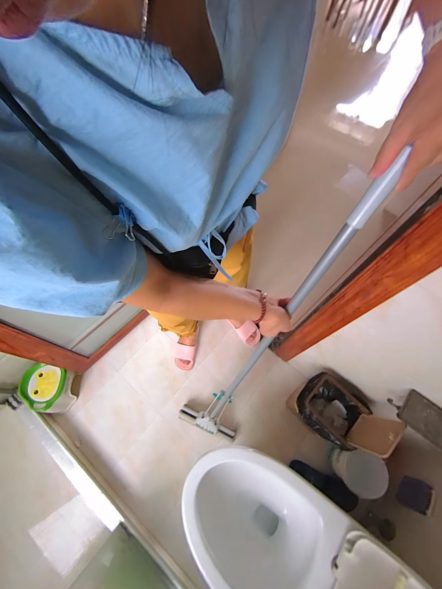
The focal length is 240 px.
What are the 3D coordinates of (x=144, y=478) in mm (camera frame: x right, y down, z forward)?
(-319, 768, 995)

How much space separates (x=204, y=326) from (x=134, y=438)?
0.61 meters

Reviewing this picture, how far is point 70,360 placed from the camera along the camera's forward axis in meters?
1.03

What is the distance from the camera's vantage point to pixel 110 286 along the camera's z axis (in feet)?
0.69

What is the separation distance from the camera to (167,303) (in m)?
0.35

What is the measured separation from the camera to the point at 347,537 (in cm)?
63.9

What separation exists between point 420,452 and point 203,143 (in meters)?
1.25

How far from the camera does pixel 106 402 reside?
113.4cm

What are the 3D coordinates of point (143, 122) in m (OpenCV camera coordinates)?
(-0.048, -0.107, 0.147)

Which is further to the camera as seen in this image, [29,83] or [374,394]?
[374,394]

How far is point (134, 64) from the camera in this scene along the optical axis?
130mm

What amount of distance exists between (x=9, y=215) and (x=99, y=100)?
0.266 feet

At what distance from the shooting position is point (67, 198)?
0.561 feet

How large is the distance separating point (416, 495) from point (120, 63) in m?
1.31

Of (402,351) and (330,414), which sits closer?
(402,351)

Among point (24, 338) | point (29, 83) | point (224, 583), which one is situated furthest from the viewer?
point (24, 338)

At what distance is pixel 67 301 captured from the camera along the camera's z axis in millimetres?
202

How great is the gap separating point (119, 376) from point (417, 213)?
127.5 centimetres

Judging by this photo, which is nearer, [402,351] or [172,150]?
[172,150]

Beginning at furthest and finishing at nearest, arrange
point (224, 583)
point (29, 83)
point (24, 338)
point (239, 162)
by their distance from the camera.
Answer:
point (24, 338)
point (224, 583)
point (239, 162)
point (29, 83)

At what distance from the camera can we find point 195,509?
26.84 inches

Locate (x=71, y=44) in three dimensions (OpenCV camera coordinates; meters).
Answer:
(-0.076, -0.127, 0.121)

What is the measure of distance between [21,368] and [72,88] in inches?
53.77
